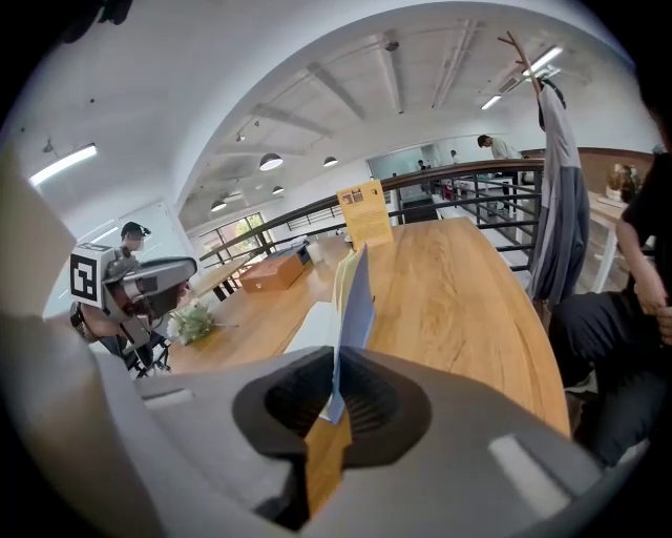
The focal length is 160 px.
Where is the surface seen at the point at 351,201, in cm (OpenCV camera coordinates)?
(4.8, -24.4, 55.1)

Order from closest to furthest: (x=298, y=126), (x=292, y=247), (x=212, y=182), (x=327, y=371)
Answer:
(x=327, y=371) → (x=292, y=247) → (x=298, y=126) → (x=212, y=182)

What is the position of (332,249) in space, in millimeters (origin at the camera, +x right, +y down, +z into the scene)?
(-28, -88, 755)

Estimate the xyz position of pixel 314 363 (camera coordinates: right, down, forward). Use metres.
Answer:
(-0.014, 0.058, 0.087)

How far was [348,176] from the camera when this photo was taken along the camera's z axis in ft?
18.746

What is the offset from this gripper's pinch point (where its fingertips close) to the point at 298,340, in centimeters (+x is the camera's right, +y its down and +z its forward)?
(-7.3, 9.6, 19.4)

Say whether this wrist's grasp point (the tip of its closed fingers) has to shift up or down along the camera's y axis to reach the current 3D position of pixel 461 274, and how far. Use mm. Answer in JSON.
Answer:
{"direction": "up", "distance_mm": 37}

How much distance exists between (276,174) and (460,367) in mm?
7488

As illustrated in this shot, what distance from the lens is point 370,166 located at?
541.7cm

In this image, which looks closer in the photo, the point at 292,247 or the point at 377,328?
the point at 377,328

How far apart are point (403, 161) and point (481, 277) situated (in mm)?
6575

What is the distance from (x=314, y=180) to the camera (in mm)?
6131

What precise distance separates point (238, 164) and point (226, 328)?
5.919 m

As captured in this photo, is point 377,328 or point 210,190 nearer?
point 377,328

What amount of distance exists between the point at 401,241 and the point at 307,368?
1.920ft

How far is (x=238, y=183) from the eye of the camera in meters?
4.840

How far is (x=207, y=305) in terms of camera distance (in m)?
0.481

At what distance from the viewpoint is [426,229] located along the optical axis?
1.976 ft

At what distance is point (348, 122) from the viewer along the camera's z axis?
4.304 meters

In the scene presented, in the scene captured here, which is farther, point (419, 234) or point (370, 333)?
point (419, 234)

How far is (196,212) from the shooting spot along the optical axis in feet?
13.111

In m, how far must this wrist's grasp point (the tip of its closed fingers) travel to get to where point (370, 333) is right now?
0.183

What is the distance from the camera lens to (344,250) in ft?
2.238

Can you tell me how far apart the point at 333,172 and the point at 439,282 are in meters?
6.725

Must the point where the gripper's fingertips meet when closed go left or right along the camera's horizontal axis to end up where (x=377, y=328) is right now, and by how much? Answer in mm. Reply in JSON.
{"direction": "right", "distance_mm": 78}

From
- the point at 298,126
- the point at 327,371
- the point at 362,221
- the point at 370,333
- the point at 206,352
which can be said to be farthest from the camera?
the point at 298,126

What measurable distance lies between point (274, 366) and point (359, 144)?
664.6 cm
